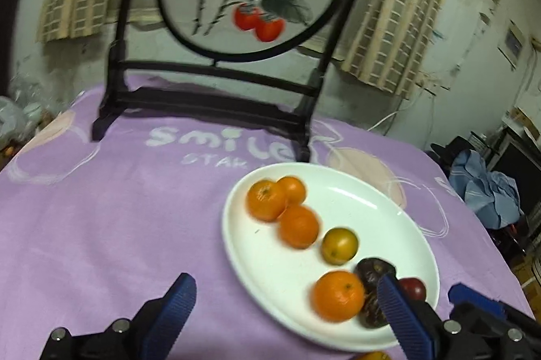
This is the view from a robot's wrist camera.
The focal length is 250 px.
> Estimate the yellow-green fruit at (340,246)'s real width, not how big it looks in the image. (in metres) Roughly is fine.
0.04 metres
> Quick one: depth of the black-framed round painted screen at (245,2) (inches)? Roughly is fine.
10 inches
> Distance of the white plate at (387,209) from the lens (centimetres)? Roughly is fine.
34 centimetres
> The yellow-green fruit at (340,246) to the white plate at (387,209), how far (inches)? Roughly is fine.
6 inches
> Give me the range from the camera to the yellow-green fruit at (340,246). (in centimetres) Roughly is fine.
24 centimetres
